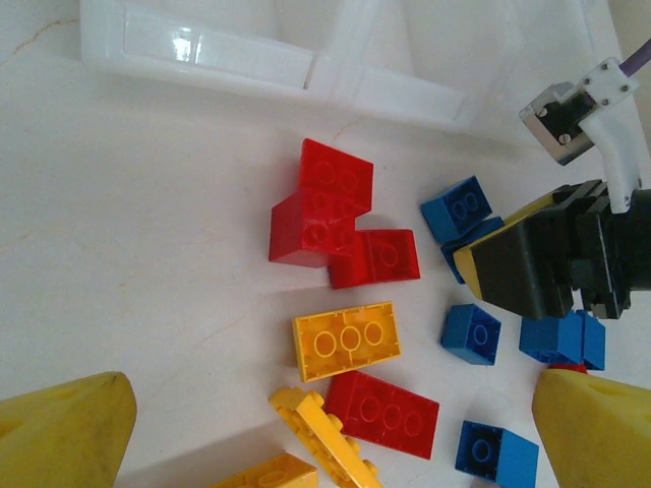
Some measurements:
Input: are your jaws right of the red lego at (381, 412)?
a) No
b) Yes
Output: a
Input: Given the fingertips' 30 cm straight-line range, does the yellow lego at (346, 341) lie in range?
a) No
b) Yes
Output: b
